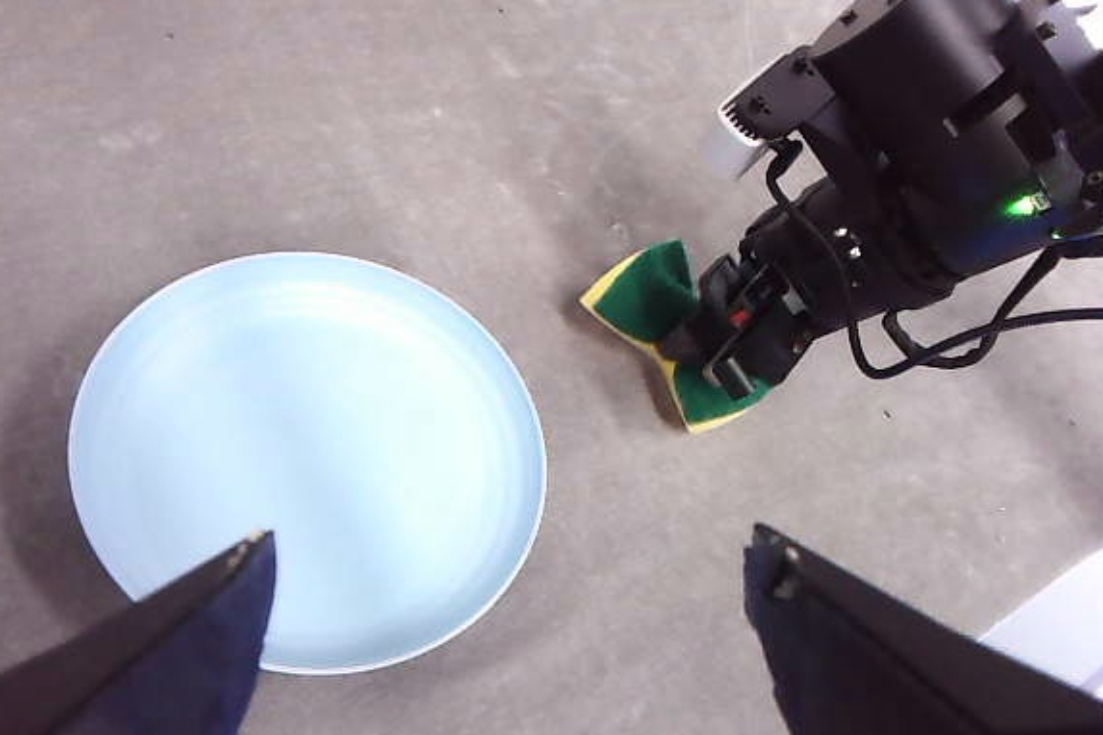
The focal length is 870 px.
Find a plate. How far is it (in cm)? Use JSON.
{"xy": [314, 399], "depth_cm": 41.0}
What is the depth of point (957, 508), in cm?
51.9
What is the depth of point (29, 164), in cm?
43.2
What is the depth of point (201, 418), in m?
0.388
